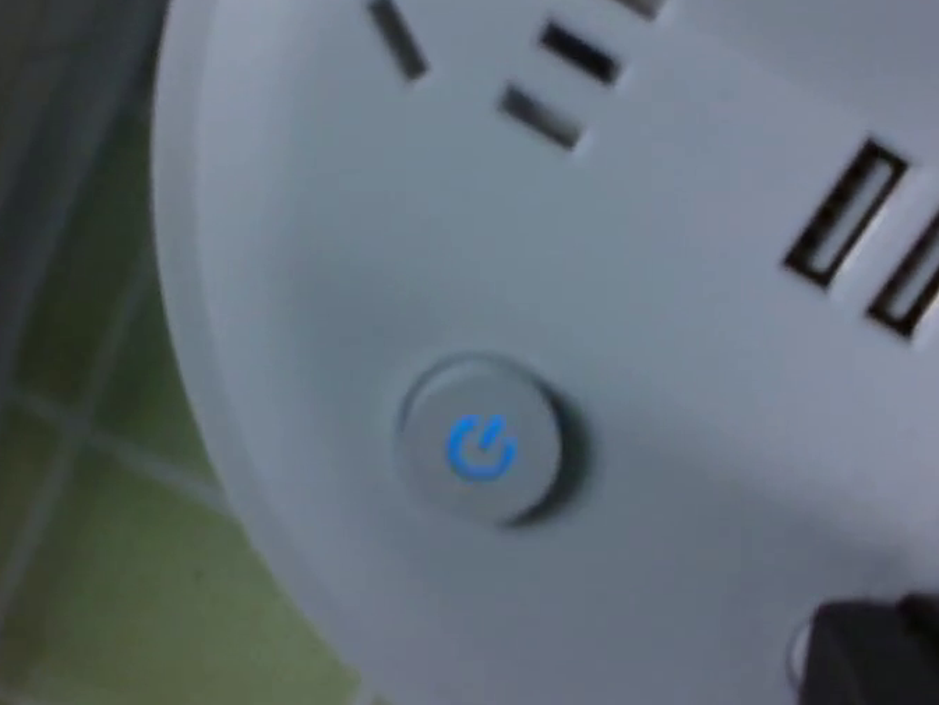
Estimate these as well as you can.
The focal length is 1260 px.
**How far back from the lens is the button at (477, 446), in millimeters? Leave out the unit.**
118

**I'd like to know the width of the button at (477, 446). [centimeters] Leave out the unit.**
1.5

